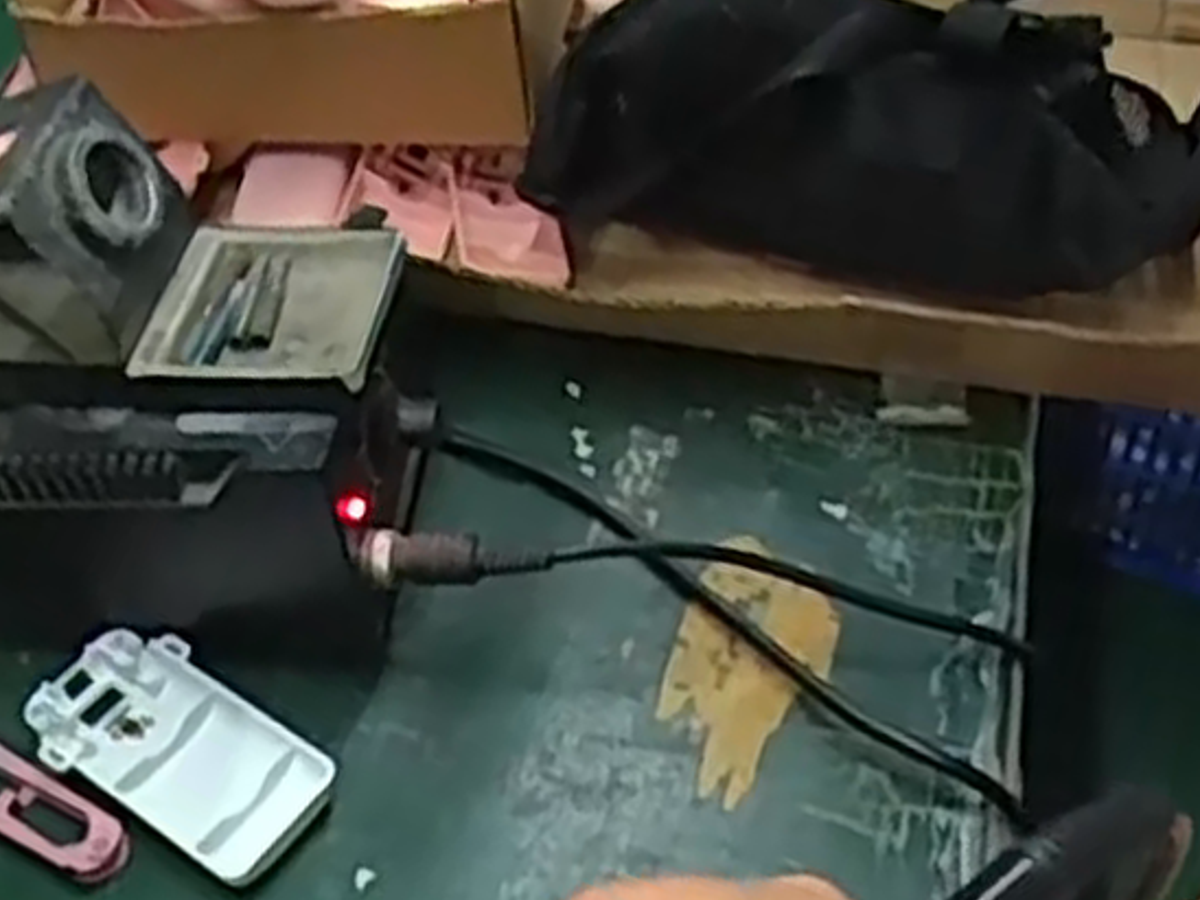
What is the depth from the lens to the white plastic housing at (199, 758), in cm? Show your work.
Opposite edges: (68, 666), (293, 844)
True size across the line of sight ≈ 8.7 cm
Apparent size = √((293 − 68)² + (844 − 666)²) = 287 px
Focal length ≈ 1590 px
Distance from the camera = focal length × true size / apparent size = 1590 × 8.7 / 287 = 48.2 cm
